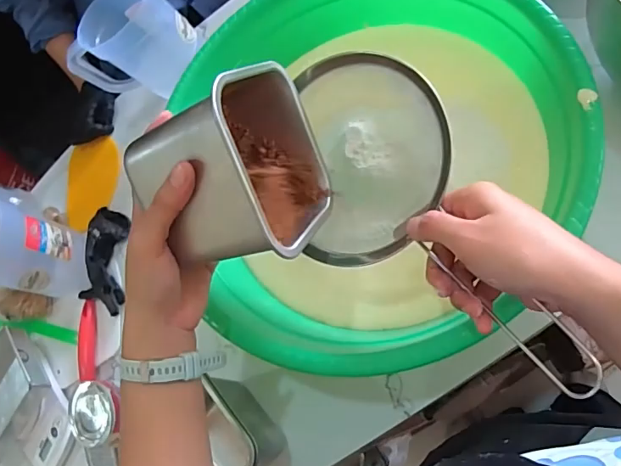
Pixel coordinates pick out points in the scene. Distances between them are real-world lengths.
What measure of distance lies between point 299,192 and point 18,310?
504mm

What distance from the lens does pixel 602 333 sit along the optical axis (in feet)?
0.839

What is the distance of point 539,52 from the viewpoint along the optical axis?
1.276ft

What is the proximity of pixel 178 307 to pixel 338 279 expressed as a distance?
0.525ft

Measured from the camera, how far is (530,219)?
0.276 m

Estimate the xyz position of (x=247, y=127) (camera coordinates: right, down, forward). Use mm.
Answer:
(-48, -81, 392)

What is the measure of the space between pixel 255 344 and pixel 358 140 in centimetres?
19.6

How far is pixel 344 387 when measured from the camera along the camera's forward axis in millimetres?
493

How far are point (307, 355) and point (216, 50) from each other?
30.9 centimetres

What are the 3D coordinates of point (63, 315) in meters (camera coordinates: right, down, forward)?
(-0.340, 0.098, 0.654)

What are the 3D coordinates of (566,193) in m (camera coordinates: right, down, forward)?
(0.187, -0.035, 0.356)

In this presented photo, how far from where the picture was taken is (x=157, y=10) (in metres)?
0.550

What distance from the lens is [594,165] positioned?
333mm

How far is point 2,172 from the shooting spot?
1.675 m

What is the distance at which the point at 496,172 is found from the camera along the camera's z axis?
0.425m

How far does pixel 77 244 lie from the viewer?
639mm
